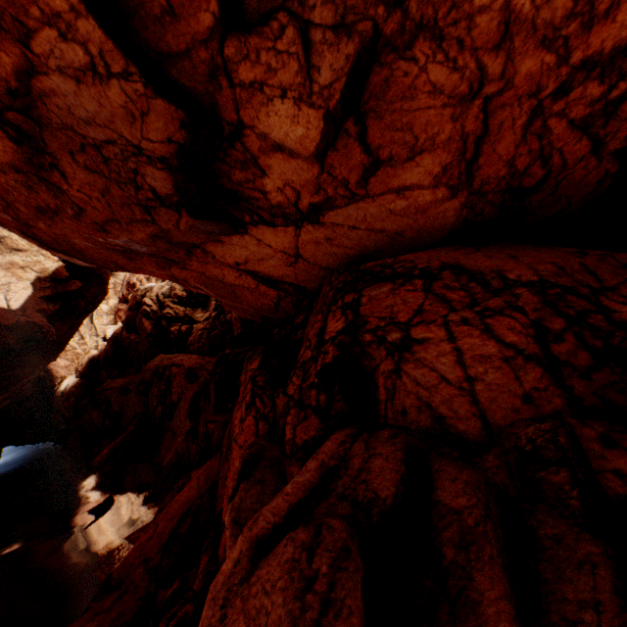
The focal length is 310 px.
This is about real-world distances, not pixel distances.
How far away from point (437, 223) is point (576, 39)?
3.26 metres

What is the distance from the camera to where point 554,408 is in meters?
3.82

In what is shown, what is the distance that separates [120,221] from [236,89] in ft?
16.8

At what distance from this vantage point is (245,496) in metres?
5.18

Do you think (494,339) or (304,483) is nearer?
(304,483)

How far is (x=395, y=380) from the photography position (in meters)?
4.81

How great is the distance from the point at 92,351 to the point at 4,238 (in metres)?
25.1

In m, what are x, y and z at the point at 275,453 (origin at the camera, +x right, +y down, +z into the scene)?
(-0.66, 2.45, 5.50)

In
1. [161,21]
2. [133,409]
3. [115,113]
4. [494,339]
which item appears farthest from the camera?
[133,409]

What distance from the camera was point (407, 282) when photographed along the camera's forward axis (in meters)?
5.66

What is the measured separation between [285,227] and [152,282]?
43.9m

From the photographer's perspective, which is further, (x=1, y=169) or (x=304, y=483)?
(x=1, y=169)

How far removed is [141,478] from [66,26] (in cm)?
2503

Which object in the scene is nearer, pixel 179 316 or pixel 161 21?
pixel 161 21

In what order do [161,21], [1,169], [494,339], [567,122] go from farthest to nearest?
[1,169], [567,122], [161,21], [494,339]

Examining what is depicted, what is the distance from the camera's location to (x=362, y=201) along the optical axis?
6895 millimetres

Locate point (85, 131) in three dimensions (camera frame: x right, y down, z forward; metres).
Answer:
(-4.60, -3.67, 6.33)

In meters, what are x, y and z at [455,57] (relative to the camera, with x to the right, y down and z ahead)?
(2.01, -3.63, 4.45)

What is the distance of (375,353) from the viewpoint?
17.0 ft

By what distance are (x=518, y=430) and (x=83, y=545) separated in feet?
67.4

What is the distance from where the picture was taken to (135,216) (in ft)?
26.7

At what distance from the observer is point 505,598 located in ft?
7.71

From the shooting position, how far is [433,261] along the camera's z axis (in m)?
5.71
